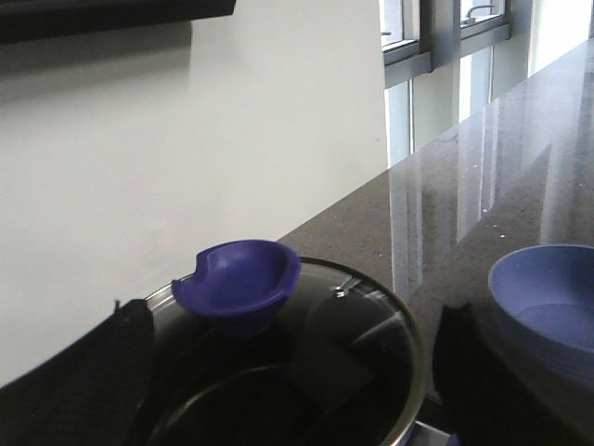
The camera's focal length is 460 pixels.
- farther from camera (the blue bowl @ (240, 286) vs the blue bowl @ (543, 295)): The blue bowl @ (543, 295).
